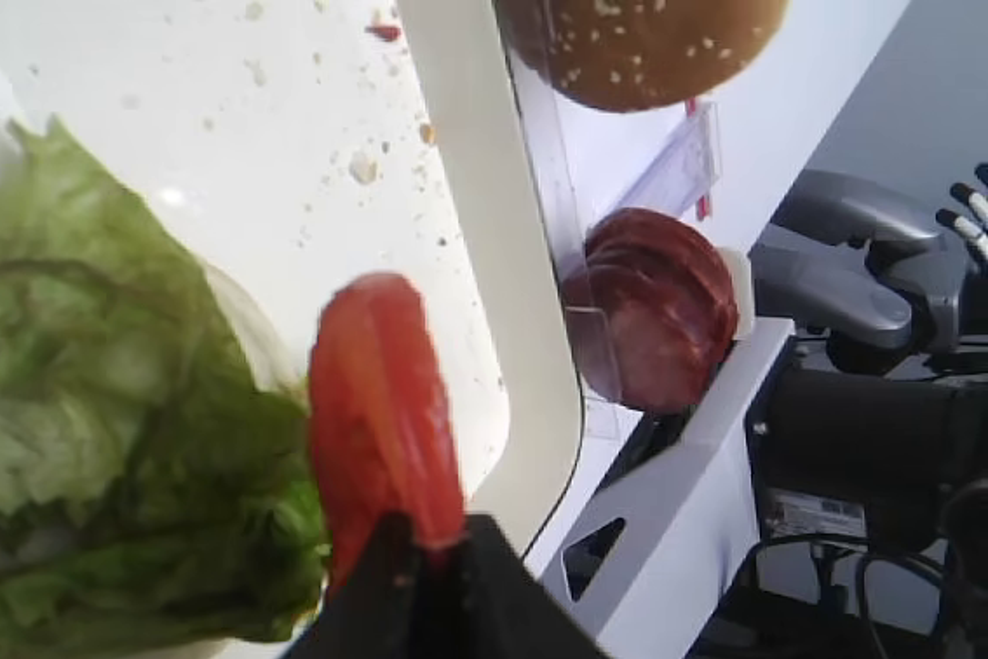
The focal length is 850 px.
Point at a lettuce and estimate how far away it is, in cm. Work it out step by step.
Pixel: (84, 412)
Endpoints: (22, 128), (107, 658)
Apparent size = √((107 - 22)² + (658 - 128)²) = 537 px
Real size ≈ 8.8 cm
Depth = focal length · real size / apparent size = 850 · 8.8 / 537 = 13.9 cm
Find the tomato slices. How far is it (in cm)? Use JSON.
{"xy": [380, 419], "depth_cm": 11.3}
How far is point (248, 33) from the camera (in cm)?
18.8
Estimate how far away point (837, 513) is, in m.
0.455
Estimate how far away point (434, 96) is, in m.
0.238
